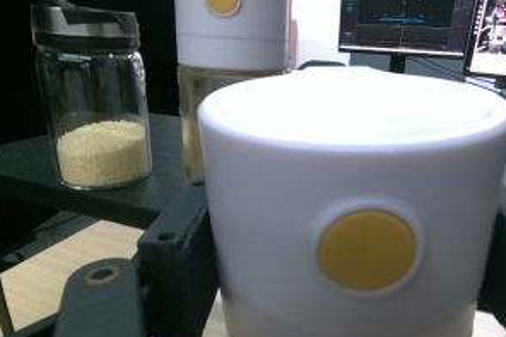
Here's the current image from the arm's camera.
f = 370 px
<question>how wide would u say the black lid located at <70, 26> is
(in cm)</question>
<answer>Something like 2.3cm.</answer>
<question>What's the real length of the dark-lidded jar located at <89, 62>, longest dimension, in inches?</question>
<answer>Roughly 4.1in at its longest.</answer>
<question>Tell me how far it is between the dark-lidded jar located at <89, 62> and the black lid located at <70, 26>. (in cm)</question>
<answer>My estimate is 2.0cm.</answer>
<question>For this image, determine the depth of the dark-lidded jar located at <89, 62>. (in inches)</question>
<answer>8.2in or so.</answer>
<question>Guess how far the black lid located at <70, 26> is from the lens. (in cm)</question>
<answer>Close to 19.8cm.</answer>
